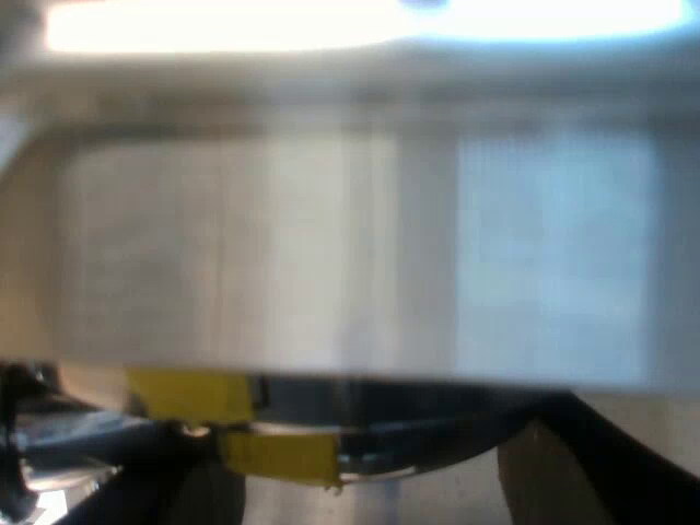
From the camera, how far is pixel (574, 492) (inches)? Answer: About 3.3 in.
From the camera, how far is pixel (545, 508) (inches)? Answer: About 3.8 in.
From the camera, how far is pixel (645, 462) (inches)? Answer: About 3.2 in.
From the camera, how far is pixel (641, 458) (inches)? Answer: About 3.2 in.
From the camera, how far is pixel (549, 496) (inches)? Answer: About 3.7 in.
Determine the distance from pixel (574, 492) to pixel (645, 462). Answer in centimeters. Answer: About 0.9 cm.
